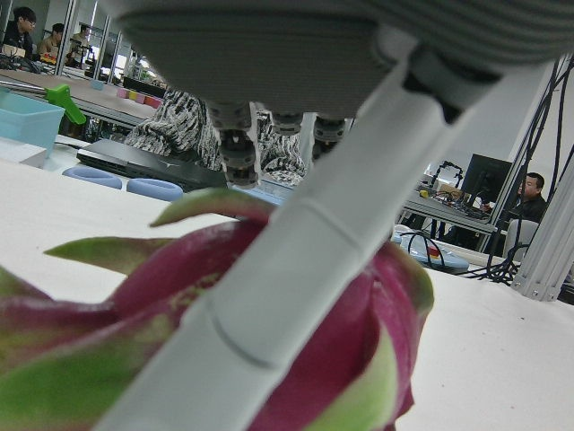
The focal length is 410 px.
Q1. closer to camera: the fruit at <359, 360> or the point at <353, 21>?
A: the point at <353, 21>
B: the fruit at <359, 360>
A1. A

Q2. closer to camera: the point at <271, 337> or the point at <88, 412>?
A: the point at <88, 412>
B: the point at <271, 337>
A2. B

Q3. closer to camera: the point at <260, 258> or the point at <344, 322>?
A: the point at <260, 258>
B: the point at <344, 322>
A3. A

